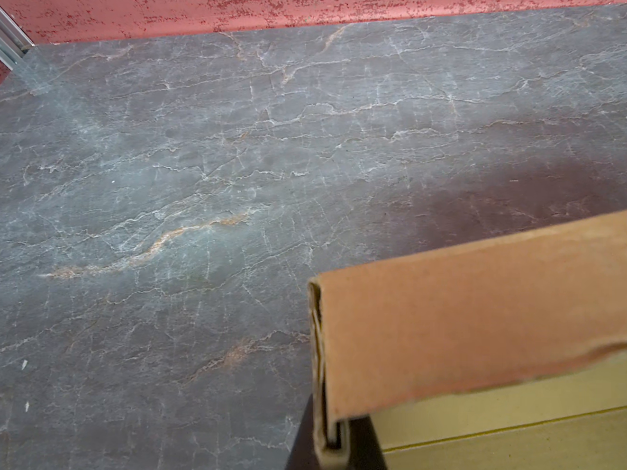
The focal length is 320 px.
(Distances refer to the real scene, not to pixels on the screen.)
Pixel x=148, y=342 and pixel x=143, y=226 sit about 9.5 cm from each other.
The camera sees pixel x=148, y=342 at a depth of 23.5 cm.
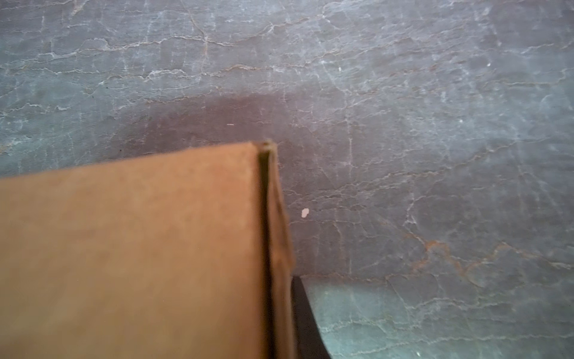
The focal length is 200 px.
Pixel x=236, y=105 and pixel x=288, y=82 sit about 5.3 cm from each other.
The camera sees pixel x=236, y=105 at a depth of 18.7 cm.
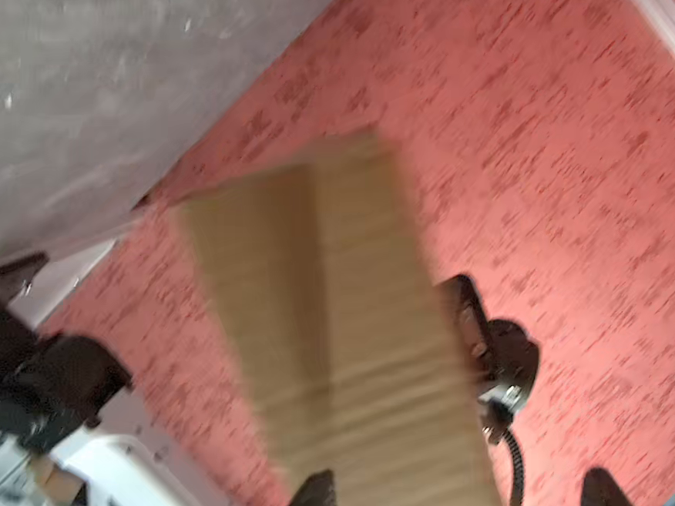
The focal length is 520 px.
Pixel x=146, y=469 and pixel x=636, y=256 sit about 70.4 cm from each other.
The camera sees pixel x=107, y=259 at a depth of 87.2 cm.
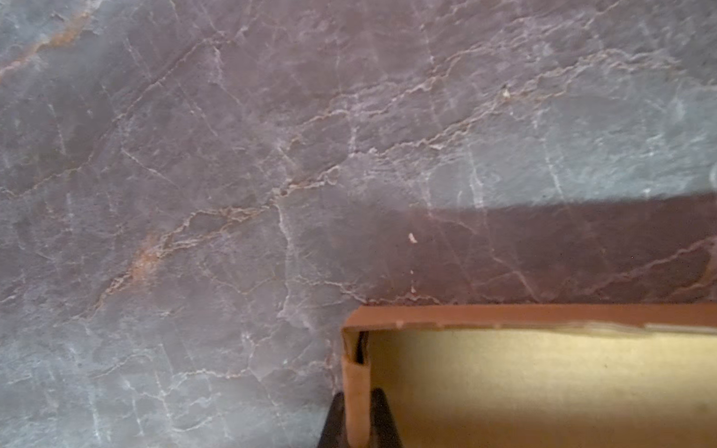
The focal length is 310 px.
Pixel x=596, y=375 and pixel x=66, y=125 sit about 22.1 cm from each other.
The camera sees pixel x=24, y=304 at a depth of 14.0 cm.
